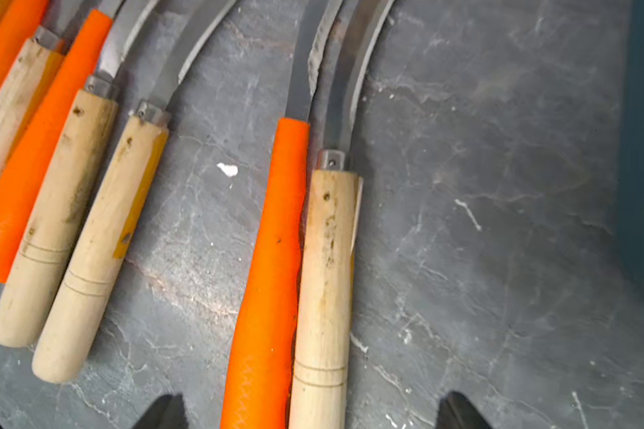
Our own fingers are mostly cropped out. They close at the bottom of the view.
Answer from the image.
The orange handle seen at x=258, y=377 is located 0.109m from the end effector's fingertips.
Lining my fingers up with the wooden handle seen at x=320, y=374 takes a sideways move of 0.003m right.
Measured along the approach axis, the fingertips are short of the wooden handle seen at x=320, y=374 by 0.067m.
